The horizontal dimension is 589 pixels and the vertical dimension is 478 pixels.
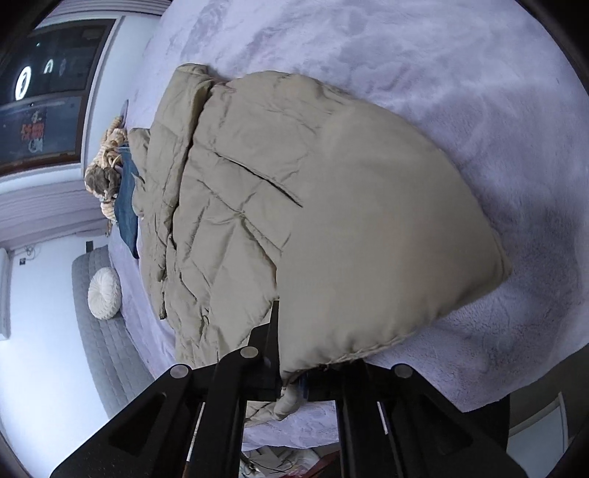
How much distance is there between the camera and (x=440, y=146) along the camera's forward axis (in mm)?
92

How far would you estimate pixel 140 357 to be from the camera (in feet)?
3.692

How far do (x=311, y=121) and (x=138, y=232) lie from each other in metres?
0.777

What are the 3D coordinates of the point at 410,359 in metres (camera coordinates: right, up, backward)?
(0.080, -0.070, -0.117)

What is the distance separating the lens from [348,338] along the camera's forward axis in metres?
0.068

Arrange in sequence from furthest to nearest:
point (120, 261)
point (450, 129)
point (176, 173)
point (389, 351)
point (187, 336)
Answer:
point (120, 261) → point (187, 336) → point (176, 173) → point (389, 351) → point (450, 129)

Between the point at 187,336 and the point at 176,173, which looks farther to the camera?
the point at 187,336

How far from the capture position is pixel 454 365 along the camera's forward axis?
9.6 centimetres

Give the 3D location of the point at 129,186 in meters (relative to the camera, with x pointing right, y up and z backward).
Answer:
(-0.588, 0.234, -0.664)

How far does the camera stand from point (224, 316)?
21.8cm

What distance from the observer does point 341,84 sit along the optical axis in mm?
126

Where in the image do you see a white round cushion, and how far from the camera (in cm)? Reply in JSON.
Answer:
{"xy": [105, 292], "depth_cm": 114.1}

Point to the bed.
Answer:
[478, 110]

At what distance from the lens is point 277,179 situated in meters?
0.153

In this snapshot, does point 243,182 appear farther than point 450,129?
Yes

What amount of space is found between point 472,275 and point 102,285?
175.1cm

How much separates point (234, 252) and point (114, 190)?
0.902m

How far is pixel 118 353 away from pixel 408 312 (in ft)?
5.562

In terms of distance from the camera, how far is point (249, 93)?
0.533 feet
